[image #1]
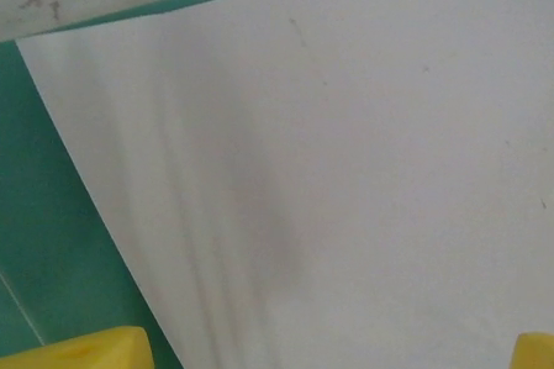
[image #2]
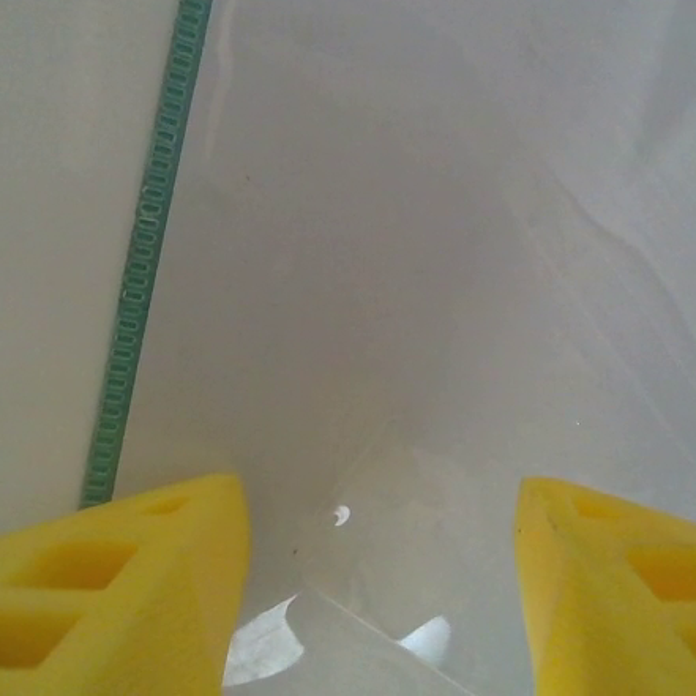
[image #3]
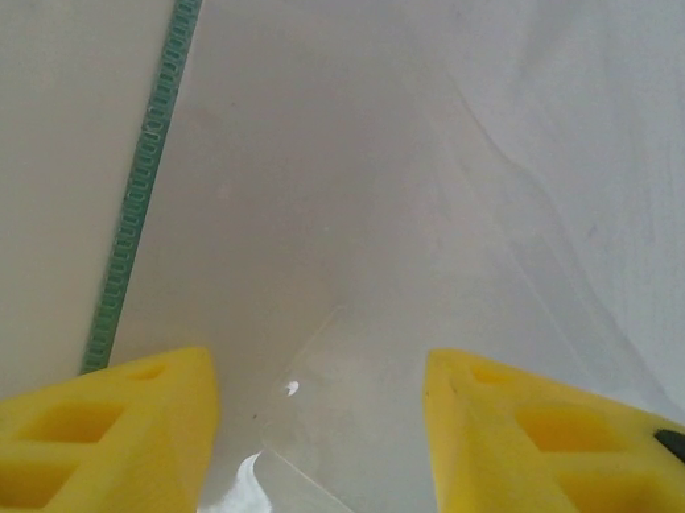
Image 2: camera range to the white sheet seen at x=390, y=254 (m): 0.10
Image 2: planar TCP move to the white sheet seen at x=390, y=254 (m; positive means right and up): (0.00, 0.03)
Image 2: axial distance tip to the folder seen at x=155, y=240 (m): 0.01
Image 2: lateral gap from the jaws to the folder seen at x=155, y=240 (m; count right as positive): -0.03
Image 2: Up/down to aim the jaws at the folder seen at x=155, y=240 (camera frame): up
